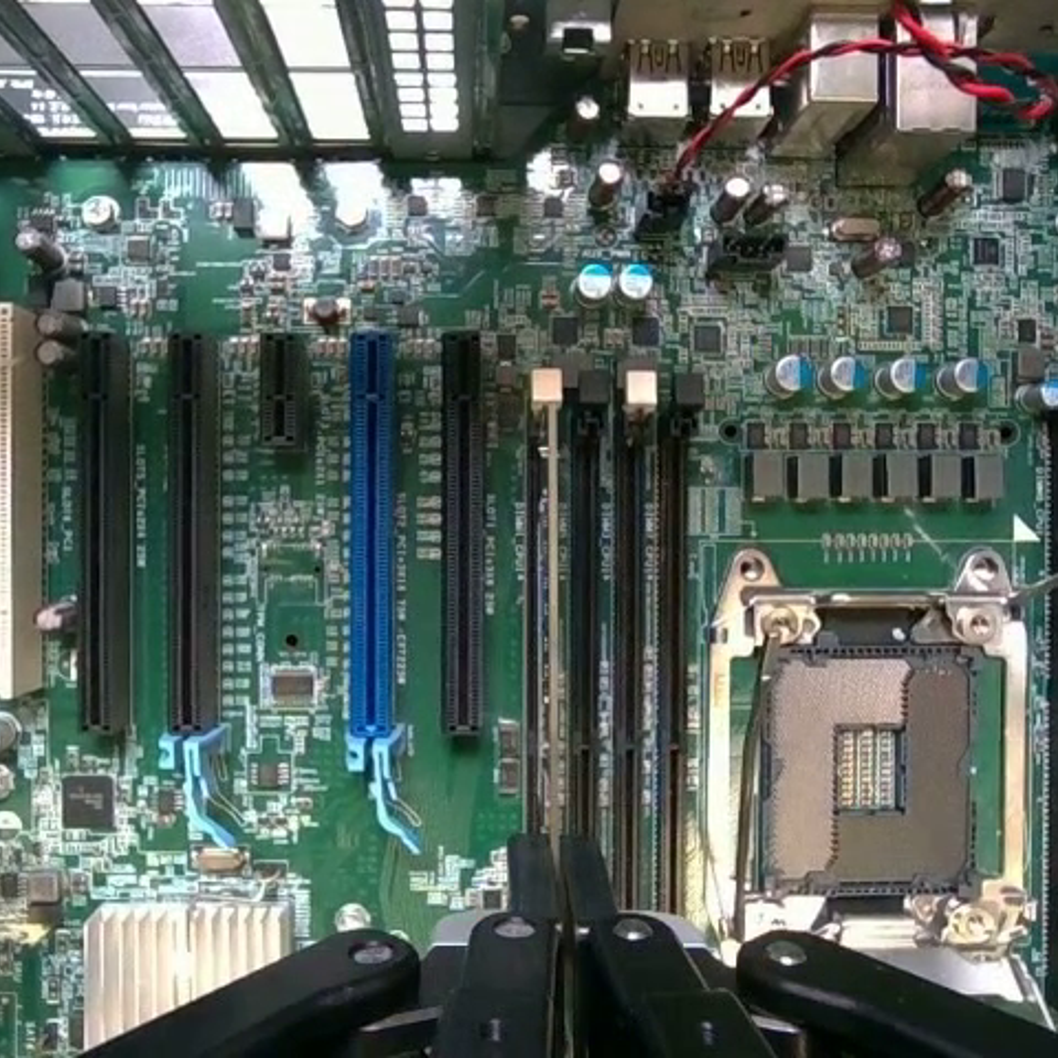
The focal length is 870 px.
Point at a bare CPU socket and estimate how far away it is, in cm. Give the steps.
Pixel: (871, 761)
Edges: (867, 651), (867, 891)
Size in the image = 891 − 651 = 240 px
Real size ≈ 5.7 cm
Depth = focal length × real size ÷ size in the image = 870 × 5.7 ÷ 240 = 20.7 cm
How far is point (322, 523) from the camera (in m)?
0.203
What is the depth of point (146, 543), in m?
0.201
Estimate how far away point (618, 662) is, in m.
0.202
